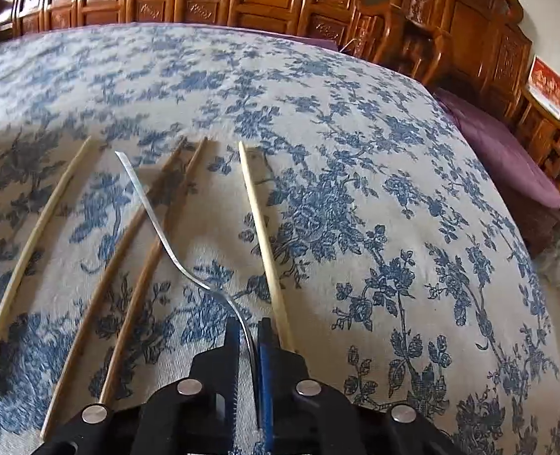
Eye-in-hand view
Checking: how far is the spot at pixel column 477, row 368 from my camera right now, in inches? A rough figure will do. approximately 5 in
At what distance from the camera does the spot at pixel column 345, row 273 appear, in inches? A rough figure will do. approximately 6 in
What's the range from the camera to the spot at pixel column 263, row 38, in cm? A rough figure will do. approximately 48 cm
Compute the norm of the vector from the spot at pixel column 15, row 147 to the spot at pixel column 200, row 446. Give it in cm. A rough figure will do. approximately 27 cm
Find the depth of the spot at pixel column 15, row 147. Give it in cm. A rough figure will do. approximately 18 cm
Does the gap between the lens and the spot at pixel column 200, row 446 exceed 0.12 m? no
